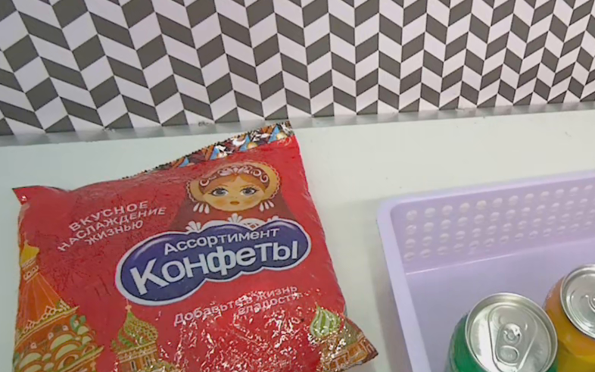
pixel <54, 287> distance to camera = 40.5 cm.
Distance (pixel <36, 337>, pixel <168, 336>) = 7.9 cm.
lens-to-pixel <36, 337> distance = 38.9 cm.
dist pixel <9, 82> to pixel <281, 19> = 24.5 cm.
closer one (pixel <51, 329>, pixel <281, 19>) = Pixel <51, 329>.
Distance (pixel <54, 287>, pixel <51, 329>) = 2.9 cm.
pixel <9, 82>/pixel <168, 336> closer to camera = Pixel <168, 336>.
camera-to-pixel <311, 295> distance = 38.4 cm.
